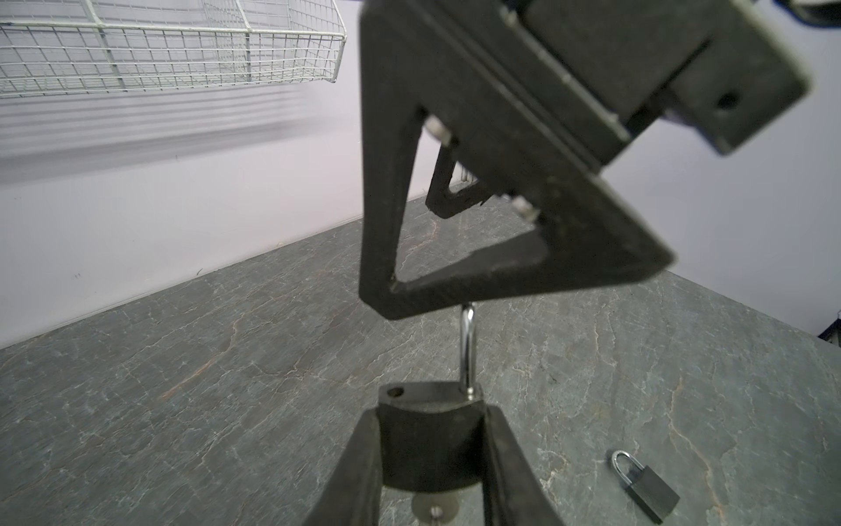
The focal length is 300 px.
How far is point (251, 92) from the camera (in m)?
0.456
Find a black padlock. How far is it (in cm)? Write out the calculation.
Pixel: (649, 492)
Opposite edges: (630, 495), (653, 471)
Span in pixels = sqrt((653 - 630)^2 + (495 - 471)^2) = 33 px
Actual span ≈ 3.1 cm
Depth = focal length * actual span / span in pixels = 300 * 3.1 / 33 = 28.2 cm
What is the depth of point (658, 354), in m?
0.383
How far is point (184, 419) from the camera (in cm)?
30.0
